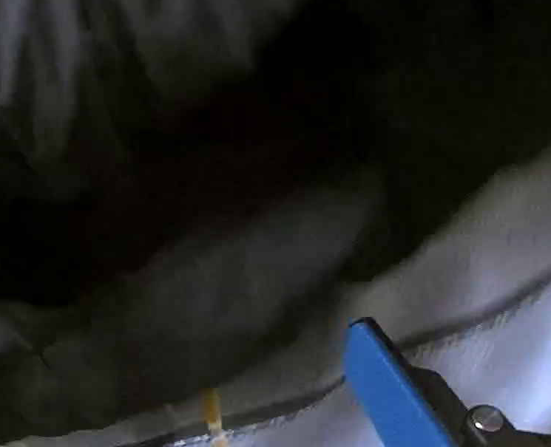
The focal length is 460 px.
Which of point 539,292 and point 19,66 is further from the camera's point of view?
point 539,292

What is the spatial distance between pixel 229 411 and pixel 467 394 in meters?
0.083

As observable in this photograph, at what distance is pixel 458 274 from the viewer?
13.3 cm

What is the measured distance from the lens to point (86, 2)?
10.1 centimetres

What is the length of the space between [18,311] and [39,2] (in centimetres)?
10.5

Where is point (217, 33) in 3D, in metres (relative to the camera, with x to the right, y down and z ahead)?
(-0.011, -0.042, 0.095)

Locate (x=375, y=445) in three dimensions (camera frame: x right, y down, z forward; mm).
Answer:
(39, 76, 144)

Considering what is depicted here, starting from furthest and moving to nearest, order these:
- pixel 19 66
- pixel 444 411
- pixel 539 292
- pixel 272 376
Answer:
pixel 272 376 > pixel 539 292 > pixel 19 66 > pixel 444 411

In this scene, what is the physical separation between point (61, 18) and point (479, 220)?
13.3 centimetres

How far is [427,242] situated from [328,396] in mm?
60

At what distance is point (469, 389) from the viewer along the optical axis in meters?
0.132

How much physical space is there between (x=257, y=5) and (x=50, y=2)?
0.059 m

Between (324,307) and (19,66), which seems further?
(324,307)

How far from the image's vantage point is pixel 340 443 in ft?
0.484

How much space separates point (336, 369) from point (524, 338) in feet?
0.208

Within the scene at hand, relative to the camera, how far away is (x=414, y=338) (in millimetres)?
137

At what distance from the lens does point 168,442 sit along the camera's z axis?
6.49 inches

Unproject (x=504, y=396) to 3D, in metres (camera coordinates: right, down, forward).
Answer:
(0.079, 0.056, 0.129)

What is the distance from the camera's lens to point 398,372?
0.306 feet

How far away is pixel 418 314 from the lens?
5.37 inches

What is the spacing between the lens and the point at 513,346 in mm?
128

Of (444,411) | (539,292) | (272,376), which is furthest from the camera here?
(272,376)

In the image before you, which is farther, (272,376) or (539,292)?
(272,376)
